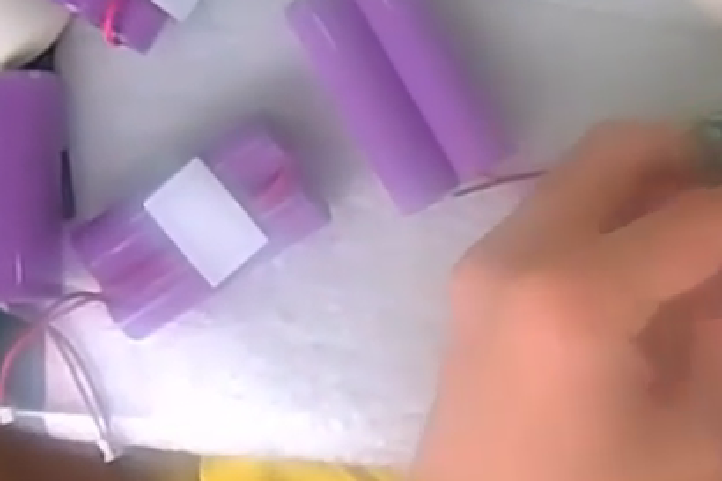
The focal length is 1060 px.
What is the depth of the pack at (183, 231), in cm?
29.9
